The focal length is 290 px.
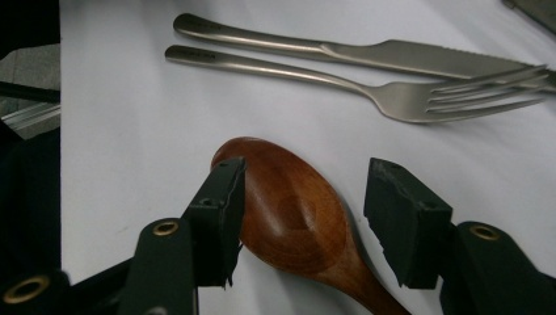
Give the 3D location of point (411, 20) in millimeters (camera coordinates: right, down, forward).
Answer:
(77, -79, 164)

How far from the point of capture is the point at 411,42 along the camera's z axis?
0.494ft

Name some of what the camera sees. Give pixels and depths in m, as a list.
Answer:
- spoon [289,217]: 0.093 m

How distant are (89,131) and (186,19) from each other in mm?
95

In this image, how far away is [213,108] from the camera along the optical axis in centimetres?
15.9

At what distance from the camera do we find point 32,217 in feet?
0.761

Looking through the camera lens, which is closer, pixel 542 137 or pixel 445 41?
pixel 542 137

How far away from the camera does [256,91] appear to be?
6.26 inches

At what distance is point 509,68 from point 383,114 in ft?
0.199

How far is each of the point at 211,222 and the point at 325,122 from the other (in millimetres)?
91

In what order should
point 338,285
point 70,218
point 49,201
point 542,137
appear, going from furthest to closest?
point 49,201, point 70,218, point 542,137, point 338,285

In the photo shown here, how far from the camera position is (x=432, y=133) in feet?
0.426

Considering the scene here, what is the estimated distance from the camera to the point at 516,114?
12.7 centimetres

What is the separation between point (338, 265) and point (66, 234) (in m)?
0.132

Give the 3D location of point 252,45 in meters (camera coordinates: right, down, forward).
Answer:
(-0.015, -0.067, 0.170)

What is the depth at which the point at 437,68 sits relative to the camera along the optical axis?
14.0 centimetres

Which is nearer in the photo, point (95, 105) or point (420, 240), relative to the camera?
point (420, 240)

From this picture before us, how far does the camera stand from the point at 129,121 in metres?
0.165
